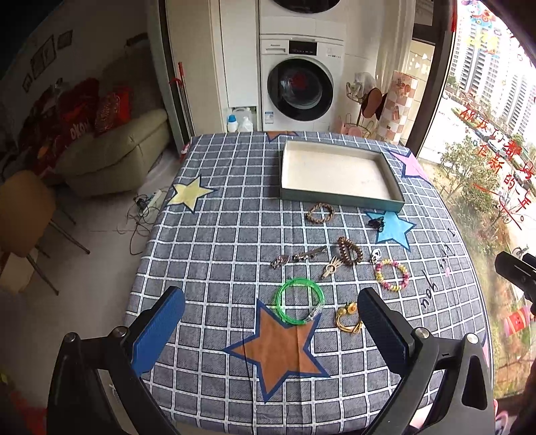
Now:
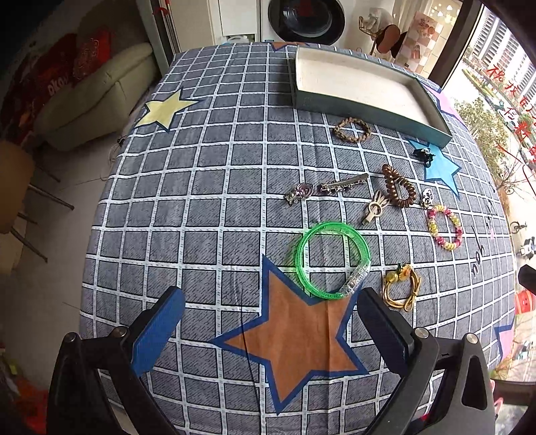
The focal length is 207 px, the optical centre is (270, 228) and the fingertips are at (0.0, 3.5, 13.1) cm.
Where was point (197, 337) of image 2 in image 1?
[214, 347]
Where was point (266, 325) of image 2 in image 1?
[258, 339]
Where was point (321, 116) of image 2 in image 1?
[299, 204]
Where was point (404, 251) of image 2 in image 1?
[353, 294]
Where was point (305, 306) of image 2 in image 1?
[282, 328]
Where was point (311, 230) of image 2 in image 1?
[286, 284]
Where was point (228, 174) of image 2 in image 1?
[236, 248]
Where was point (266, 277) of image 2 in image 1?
[258, 311]
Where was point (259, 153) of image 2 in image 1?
[256, 234]
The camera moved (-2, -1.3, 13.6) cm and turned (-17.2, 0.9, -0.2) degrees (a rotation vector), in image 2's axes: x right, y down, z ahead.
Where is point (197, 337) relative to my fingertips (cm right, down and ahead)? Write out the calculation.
Same point in image 1: (214, 347)
Lens distortion: too large to triangulate
Estimated depth ≈ 17.2 cm
Right of the camera ≈ -7.0 cm
Down from the camera ≈ 10.5 cm
Offset = (right, down, depth) - fingertips = (-7.0, 10.5, 17.2) - (0.0, 3.5, 13.1) = (-7.0, 7.0, 4.1) cm
Between the fingers? no
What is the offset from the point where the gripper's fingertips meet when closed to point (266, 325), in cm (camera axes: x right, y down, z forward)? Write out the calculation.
Same point in image 1: (258, 339)
Lens distortion: too large to triangulate
Estimated depth ≈ 17.8 cm
Right of the camera ≈ -0.3 cm
Down from the camera ≈ 9.0 cm
Offset = (right, down, depth) - fingertips = (-0.3, 9.0, 17.8) - (0.0, 3.5, 13.1) = (-0.3, 5.5, 4.7) cm
Between the fingers? no
